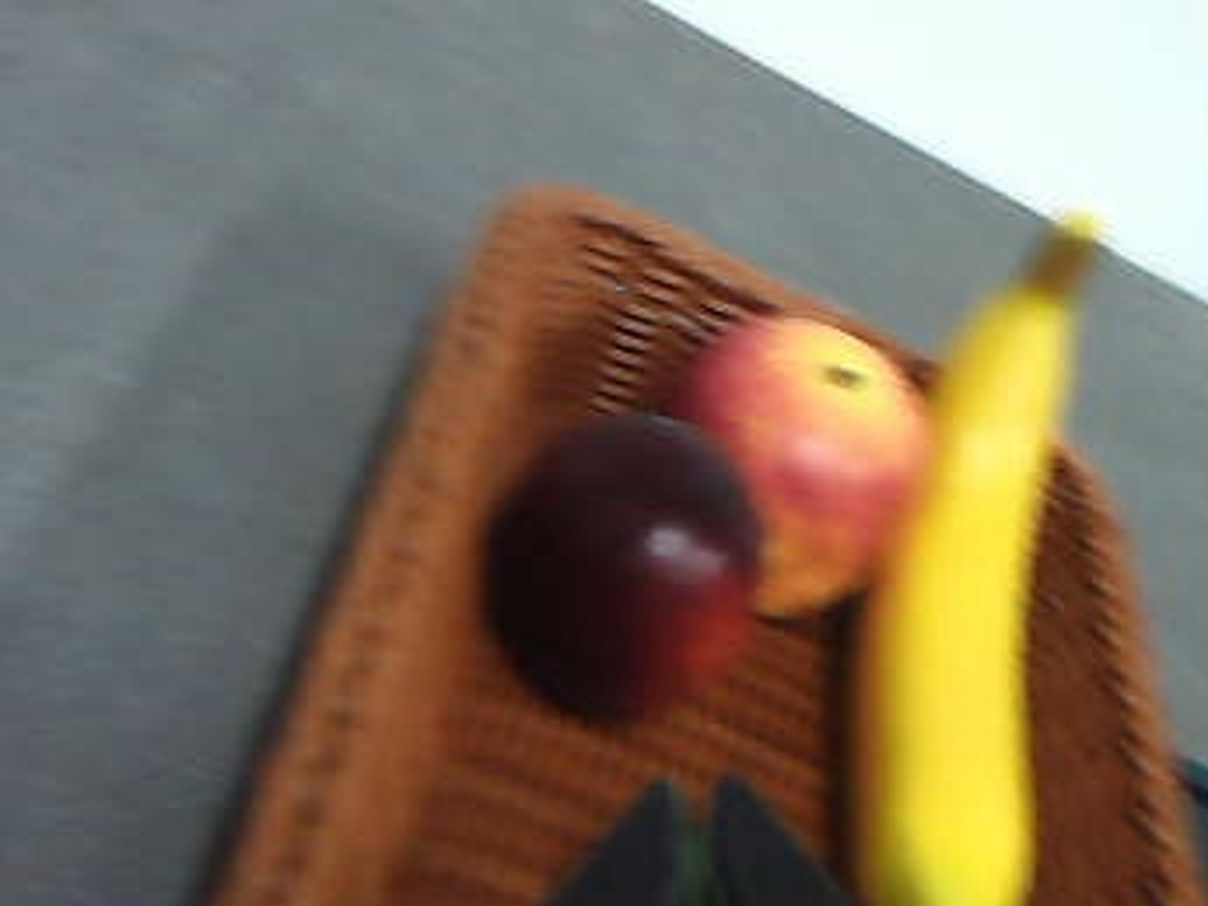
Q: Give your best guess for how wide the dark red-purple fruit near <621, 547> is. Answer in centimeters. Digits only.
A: 6.0
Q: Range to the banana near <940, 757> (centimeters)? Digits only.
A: 35.5
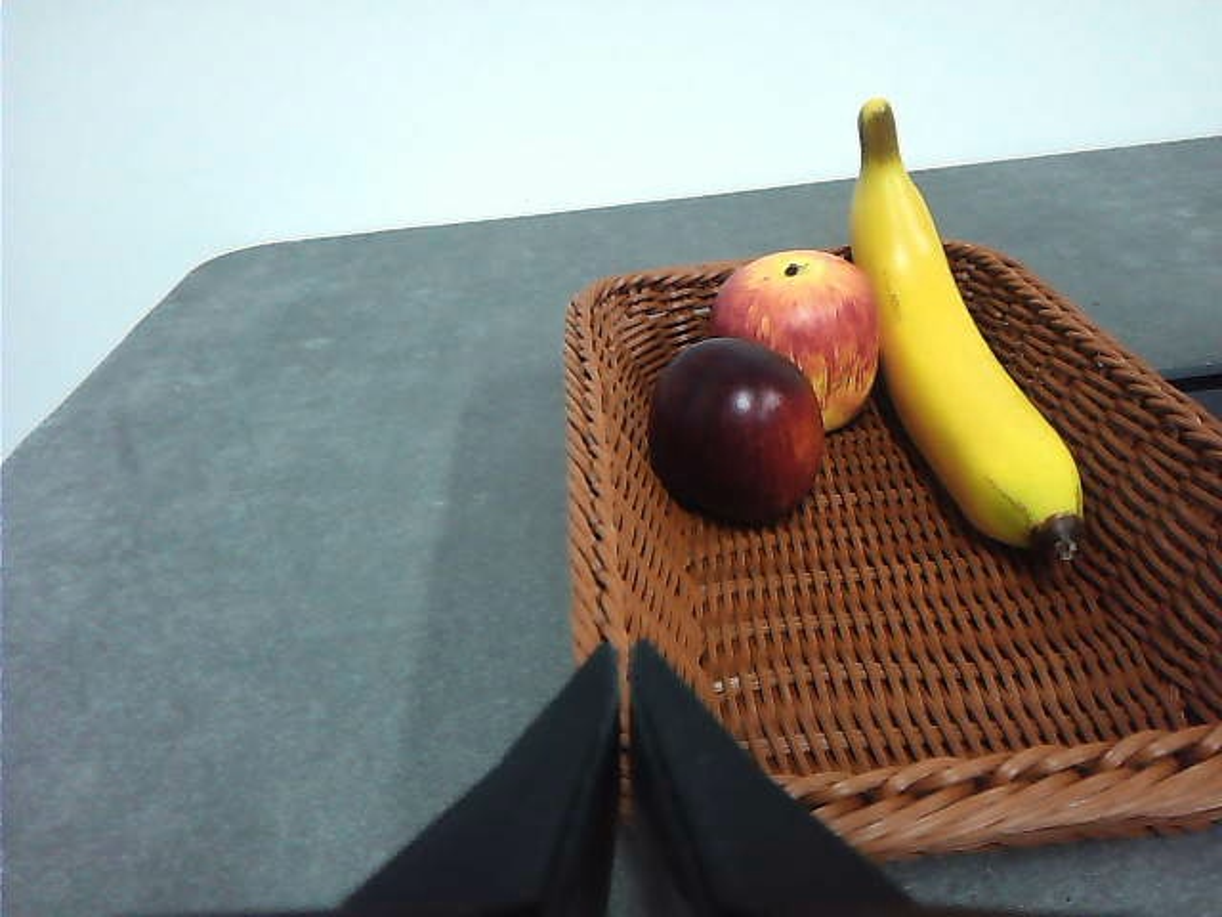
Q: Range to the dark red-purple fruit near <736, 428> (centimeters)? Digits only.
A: 29.3
